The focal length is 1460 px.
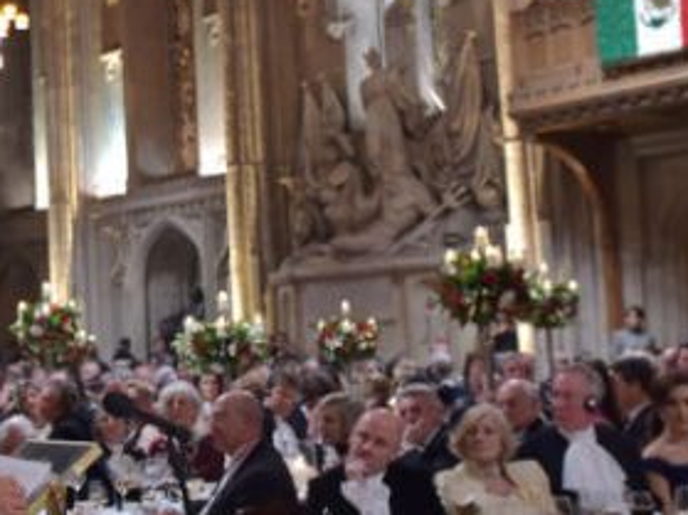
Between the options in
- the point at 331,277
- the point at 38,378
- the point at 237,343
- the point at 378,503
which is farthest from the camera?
the point at 331,277

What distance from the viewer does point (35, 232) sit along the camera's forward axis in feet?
77.9

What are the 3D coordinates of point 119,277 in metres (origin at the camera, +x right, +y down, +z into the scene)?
(-3.43, 0.31, 22.23)

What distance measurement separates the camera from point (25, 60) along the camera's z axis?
2564 cm

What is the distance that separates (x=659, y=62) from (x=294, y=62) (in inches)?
296

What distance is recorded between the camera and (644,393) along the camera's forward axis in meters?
7.86

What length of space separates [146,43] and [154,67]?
0.40 meters

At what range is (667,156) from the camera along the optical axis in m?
14.6

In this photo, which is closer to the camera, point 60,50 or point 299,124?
point 299,124

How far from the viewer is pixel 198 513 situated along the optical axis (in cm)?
578

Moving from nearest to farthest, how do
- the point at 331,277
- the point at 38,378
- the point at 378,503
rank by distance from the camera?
the point at 378,503 < the point at 38,378 < the point at 331,277

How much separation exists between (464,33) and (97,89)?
8021mm

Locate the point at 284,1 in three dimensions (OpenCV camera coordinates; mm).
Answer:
(-783, -3414, 19436)

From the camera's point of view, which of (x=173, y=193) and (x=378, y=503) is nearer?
(x=378, y=503)

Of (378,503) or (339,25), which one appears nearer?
(378,503)

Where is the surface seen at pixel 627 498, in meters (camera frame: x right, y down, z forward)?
(1.05, 0.90, 5.69)

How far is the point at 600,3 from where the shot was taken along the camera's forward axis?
13.1 m

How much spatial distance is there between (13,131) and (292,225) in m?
8.43

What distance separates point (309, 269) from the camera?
18131 millimetres

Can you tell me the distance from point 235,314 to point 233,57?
134 inches

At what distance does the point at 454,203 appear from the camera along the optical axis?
54.0ft

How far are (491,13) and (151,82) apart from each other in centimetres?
751

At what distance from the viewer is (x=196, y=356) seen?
14932mm
